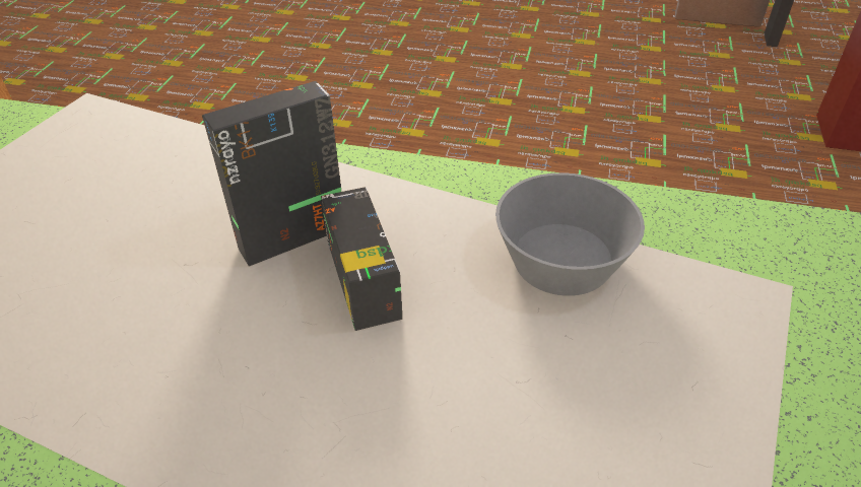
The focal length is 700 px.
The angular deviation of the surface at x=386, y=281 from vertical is 0°.
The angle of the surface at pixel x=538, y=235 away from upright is 90°.
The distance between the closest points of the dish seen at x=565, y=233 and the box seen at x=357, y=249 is 7.9 centimetres.
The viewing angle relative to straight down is 47°.
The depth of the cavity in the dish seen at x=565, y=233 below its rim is 3.8 centimetres.
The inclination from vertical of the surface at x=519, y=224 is 21°.
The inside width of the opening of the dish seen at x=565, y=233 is 10.1 centimetres.
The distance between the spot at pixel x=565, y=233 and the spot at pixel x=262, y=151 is 23.8 centimetres.
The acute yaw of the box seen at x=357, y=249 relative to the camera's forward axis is 17°.
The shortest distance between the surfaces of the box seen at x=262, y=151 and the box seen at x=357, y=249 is 0.8 centimetres.
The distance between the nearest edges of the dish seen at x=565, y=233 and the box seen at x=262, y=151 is 11.9 centimetres.
